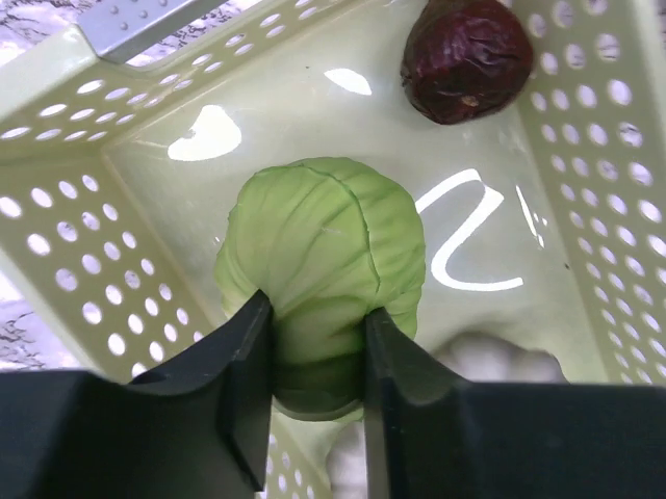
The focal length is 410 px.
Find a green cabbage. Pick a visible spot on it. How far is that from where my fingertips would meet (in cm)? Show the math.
Where the fingertips would meet: pixel (318, 305), depth ≈ 14.9 cm
Green cabbage: pixel (325, 233), depth ≈ 11.8 cm
Forward = object depth - fingertip depth = 11.8 - 14.9 = -3.1 cm
Right of the fingertips ≈ 0.3 cm
Down from the fingertips ≈ -2.5 cm
Distance = sqrt(forward^2 + right^2 + down^2) = sqrt((-3.1)^2 + 0.3^2 + (-2.5)^2) = 4.0 cm
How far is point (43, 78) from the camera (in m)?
0.112
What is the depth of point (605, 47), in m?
0.129
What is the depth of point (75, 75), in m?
0.114
